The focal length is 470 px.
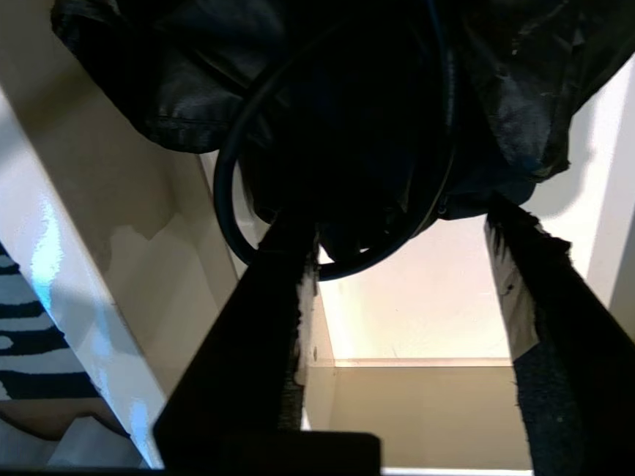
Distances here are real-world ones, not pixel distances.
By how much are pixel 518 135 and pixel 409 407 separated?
0.21m

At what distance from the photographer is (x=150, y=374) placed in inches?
4.99

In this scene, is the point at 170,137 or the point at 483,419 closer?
the point at 170,137

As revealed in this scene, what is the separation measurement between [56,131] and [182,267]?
0.06 meters

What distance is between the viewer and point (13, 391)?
87.6 centimetres

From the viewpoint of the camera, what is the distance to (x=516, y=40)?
0.10 meters

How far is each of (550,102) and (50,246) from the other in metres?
0.11

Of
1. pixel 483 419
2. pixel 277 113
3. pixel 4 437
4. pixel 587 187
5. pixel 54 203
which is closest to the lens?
pixel 54 203

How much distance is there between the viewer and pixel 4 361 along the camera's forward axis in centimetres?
83.0

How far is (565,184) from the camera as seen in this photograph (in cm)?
20.7

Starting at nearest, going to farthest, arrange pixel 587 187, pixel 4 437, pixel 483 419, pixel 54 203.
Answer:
pixel 54 203
pixel 587 187
pixel 483 419
pixel 4 437

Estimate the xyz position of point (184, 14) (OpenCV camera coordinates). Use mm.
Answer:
(-29, -48, 104)

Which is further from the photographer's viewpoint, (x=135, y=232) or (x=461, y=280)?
(x=461, y=280)

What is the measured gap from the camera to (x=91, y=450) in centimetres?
88.7

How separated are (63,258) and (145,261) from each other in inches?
0.83

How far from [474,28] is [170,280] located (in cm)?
10.0

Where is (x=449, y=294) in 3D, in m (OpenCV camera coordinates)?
(0.073, 0.032, 0.257)

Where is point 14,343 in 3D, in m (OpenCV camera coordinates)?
(-0.481, 0.169, 0.797)

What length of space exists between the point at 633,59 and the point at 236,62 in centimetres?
15.7

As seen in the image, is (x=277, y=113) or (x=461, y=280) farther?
(x=461, y=280)

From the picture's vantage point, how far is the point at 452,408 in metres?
0.27

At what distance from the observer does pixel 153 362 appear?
0.417 ft

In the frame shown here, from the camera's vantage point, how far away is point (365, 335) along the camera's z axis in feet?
0.93
